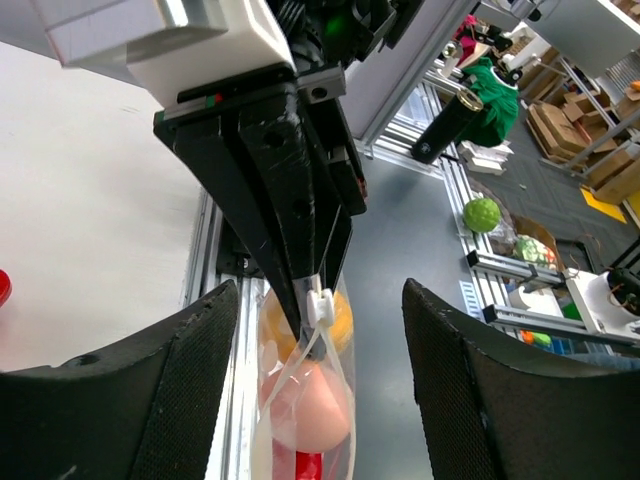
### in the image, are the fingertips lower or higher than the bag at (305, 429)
higher

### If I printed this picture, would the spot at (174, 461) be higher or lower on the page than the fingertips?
lower

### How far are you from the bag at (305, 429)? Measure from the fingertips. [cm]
9.3 cm

